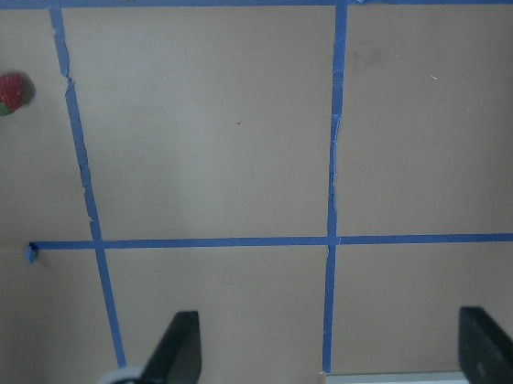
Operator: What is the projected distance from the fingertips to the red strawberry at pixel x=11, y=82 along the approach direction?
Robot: 21.5 cm.
